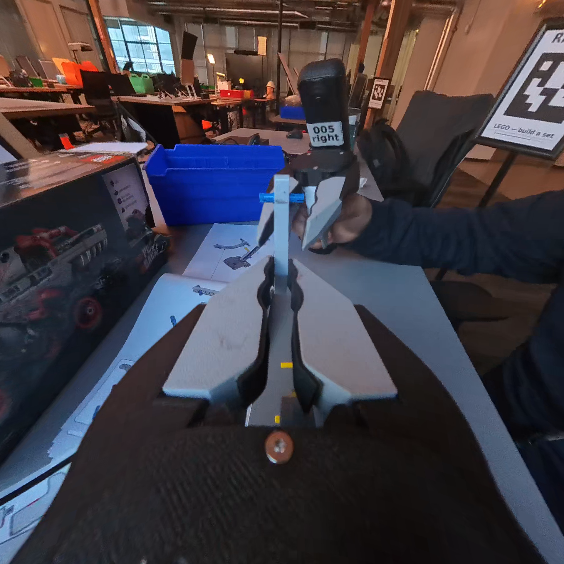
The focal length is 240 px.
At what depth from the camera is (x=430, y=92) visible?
1.130 meters

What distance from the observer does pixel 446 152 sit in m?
1.012

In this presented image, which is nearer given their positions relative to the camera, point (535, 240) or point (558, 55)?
point (535, 240)

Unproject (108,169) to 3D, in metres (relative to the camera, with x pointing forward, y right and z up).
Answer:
(0.228, -0.167, 0.109)

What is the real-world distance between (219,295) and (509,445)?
0.830ft

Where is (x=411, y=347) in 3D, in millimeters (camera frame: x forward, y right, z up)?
(255, 139, -70)

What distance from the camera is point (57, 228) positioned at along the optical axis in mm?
181

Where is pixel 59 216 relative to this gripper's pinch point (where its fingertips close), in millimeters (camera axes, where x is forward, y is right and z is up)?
(30, -171, 35)

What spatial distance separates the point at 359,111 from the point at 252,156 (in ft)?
1.329

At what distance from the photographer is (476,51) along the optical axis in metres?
3.714

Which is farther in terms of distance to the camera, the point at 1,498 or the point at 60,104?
the point at 60,104

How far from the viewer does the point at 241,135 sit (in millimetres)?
1318

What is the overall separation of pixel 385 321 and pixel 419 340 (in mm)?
39

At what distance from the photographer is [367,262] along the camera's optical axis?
1.250 ft

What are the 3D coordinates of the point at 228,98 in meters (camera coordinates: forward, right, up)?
(4.424, -1.008, 3.435)

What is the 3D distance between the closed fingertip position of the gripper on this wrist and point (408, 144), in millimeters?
1395

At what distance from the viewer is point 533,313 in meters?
1.393

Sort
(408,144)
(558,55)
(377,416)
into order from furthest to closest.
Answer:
(408,144)
(558,55)
(377,416)

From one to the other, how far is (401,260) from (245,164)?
43.5cm

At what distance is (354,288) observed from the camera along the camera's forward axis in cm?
32.7

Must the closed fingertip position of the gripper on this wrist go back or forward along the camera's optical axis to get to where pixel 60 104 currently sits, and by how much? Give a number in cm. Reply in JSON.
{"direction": "forward", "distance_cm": 147.9}

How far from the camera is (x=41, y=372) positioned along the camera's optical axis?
0.587 ft

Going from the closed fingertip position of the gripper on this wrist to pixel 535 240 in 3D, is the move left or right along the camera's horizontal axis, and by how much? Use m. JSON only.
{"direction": "right", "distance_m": 0.328}

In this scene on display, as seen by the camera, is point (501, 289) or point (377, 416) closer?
point (377, 416)

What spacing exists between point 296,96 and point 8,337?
2983mm

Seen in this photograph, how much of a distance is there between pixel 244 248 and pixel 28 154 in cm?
28.8

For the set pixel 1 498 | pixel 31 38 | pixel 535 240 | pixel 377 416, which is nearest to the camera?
pixel 377 416
